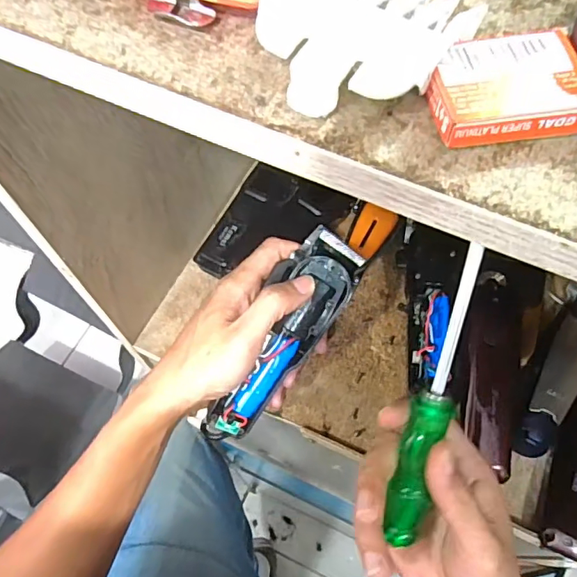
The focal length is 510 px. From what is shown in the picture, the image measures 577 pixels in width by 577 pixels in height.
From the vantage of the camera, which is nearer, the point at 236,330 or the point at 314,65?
the point at 314,65

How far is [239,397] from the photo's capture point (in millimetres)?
375

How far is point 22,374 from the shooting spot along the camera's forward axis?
1.159 metres

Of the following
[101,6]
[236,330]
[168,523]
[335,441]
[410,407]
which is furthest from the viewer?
[168,523]

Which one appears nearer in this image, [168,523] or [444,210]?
[444,210]

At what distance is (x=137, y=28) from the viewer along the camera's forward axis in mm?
149

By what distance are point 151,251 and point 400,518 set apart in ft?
0.857

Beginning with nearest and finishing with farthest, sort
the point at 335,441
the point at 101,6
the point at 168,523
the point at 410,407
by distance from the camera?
1. the point at 101,6
2. the point at 410,407
3. the point at 335,441
4. the point at 168,523

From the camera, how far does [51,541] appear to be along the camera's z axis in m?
0.343

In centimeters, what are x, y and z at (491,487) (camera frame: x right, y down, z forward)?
(11.8, 11.5, 27.8)

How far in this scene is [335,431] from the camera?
0.384 m

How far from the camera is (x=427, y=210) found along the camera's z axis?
126mm

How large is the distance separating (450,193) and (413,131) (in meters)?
0.020

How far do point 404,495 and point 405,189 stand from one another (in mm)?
200

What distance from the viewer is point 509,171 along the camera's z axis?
0.404ft

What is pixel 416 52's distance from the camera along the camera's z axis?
0.421 feet

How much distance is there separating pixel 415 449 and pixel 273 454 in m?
0.374

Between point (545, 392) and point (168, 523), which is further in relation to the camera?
point (168, 523)

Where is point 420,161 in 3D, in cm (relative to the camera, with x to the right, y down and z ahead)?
(3.2, -3.0, 12.5)

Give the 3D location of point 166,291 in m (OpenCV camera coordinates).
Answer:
(-0.104, 0.005, 0.440)

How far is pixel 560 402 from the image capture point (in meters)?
0.359

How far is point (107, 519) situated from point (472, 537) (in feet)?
0.841

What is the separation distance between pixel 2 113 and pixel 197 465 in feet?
1.773
